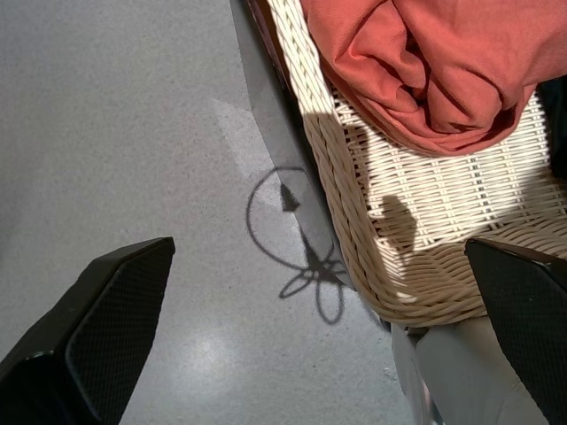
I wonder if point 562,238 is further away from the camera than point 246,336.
nope
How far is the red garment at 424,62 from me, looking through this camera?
177 mm
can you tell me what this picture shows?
a top-down view of a pale woven basket with reddish cloth in it, next to a speckled grey surface with a looped shadow on it, and dark gripper fingers at both sides.
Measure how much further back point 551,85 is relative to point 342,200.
31 mm
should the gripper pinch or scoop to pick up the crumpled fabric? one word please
pinch
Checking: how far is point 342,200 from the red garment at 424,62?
83 mm
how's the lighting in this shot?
a strong light casts crisp shadows on the grey surface and leaves a soft glare spot near the bottom.
